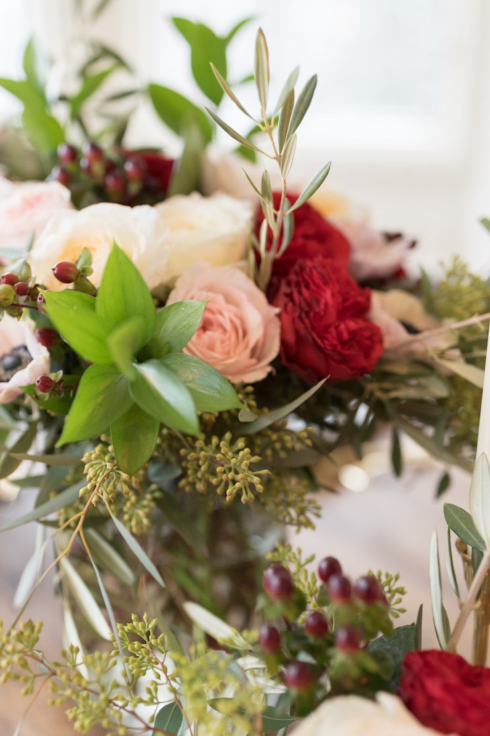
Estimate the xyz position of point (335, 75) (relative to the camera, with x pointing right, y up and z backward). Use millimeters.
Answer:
(268, 868, -2848)

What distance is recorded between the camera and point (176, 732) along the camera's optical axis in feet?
1.50

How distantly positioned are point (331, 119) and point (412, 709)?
8.68 ft

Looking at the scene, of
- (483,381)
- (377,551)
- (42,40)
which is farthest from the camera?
(42,40)

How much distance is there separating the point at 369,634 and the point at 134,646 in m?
0.13

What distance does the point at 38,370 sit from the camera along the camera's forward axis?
1.79 feet

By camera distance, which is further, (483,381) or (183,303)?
(483,381)

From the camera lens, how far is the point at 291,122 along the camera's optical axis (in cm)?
55

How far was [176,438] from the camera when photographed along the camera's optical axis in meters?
0.62

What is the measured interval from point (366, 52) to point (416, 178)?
0.39 m

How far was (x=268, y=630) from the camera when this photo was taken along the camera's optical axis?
390 mm

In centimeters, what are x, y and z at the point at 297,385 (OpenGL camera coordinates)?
(4, -1, -68)

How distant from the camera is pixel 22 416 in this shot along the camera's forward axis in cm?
67

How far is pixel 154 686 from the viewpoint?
1.45 ft

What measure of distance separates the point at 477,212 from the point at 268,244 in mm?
2406

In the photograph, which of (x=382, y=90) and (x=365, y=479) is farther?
(x=382, y=90)

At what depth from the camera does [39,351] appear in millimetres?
554

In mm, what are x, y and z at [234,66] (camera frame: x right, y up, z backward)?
(-37, 957, -3033)

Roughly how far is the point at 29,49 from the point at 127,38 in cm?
196

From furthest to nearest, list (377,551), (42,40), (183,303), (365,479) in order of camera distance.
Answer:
(42,40) > (365,479) > (377,551) > (183,303)

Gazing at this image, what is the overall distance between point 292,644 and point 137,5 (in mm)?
2588

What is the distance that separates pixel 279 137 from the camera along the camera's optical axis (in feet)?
1.81

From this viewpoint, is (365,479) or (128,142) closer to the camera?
(365,479)
